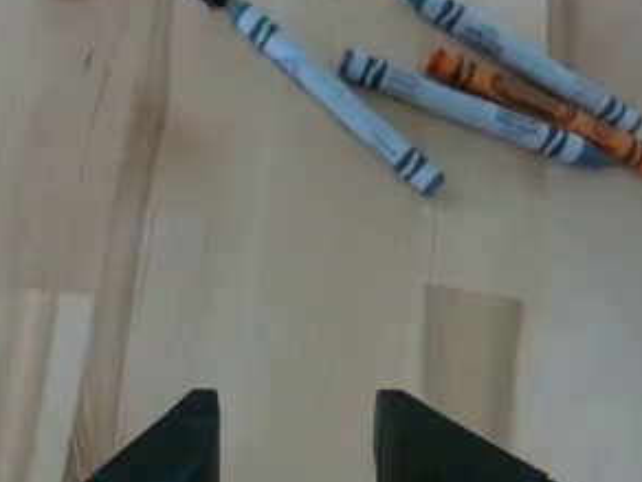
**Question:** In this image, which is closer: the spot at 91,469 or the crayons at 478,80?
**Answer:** That's the spot at 91,469.

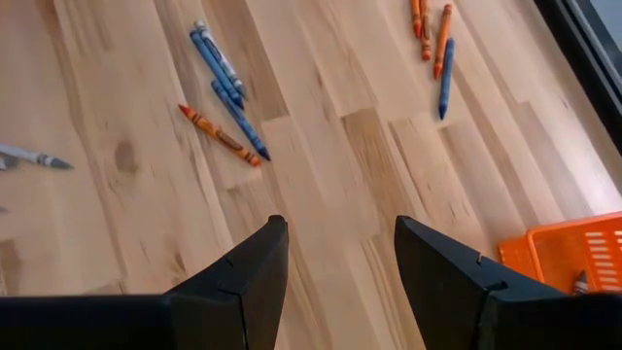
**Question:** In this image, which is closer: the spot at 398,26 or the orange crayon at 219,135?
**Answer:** That's the orange crayon at 219,135.

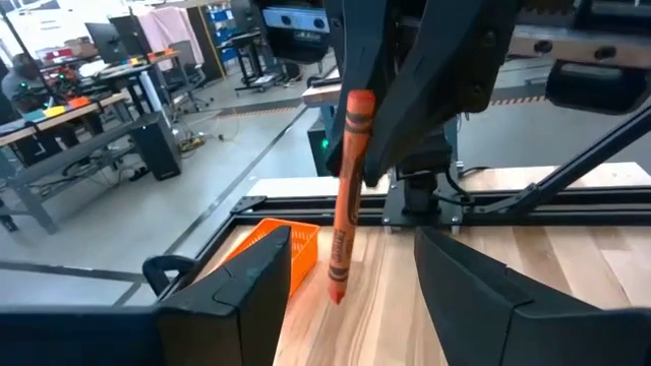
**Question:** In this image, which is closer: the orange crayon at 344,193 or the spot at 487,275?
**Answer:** That's the spot at 487,275.

